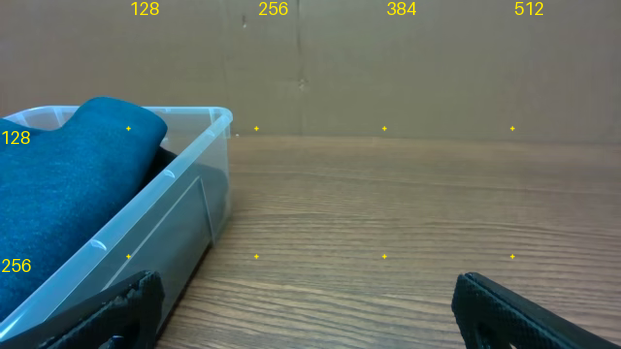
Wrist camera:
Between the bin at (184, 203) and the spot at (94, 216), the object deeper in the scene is the bin at (184, 203).
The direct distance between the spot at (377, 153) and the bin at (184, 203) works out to 369 millimetres.
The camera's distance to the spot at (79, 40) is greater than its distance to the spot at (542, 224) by 237 millimetres.
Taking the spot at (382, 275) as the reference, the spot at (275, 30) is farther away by 240 millimetres.
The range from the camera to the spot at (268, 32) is 563 millimetres.
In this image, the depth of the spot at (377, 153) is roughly 557 millimetres.
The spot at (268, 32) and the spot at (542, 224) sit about 510 millimetres from each other.
